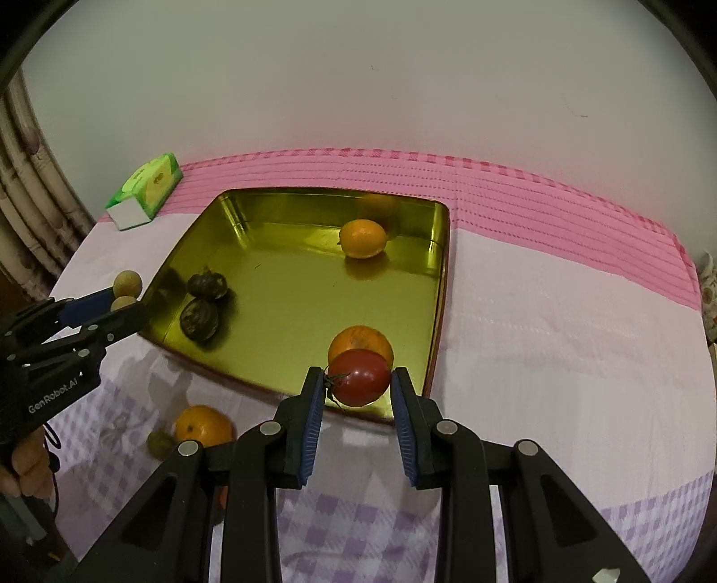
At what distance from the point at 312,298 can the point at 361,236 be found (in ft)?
0.21

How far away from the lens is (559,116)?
0.22 m

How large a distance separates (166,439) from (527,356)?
286mm

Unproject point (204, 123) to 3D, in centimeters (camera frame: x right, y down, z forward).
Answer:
(-27.4, -32.4, 35.8)

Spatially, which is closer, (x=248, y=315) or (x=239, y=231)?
(x=248, y=315)

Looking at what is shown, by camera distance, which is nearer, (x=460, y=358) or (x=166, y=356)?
(x=460, y=358)

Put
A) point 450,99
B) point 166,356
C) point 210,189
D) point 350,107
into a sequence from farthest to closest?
point 210,189 → point 350,107 → point 450,99 → point 166,356

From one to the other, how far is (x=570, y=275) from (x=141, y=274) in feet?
1.63

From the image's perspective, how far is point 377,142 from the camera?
349 mm

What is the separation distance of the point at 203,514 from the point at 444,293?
162 millimetres

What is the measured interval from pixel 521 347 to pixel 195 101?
22.85 inches

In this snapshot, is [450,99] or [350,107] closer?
[450,99]

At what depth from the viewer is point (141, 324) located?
141 millimetres

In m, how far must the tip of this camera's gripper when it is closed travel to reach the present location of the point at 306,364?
0.08

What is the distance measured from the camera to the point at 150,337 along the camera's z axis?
0.553 feet

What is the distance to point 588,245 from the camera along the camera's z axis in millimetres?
237

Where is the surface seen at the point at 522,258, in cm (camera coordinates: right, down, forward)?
(16.2, -4.5, 23.4)

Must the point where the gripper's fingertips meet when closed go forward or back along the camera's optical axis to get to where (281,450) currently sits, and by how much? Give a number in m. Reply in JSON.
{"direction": "back", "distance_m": 0.057}

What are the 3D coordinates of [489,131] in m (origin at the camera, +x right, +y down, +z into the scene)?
(0.176, -0.232, 0.285)

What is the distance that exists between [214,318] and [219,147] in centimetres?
37.5

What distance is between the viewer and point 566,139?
0.801ft

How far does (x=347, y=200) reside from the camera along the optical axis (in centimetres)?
23.7

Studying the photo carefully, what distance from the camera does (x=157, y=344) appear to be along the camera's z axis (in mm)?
165

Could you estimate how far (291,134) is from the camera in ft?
1.20

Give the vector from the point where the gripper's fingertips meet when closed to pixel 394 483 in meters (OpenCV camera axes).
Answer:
(0.022, 0.077, 0.019)

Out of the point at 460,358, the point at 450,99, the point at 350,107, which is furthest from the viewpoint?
the point at 350,107

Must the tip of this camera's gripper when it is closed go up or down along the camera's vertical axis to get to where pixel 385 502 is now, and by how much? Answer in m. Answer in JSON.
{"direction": "down", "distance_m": 0.088}
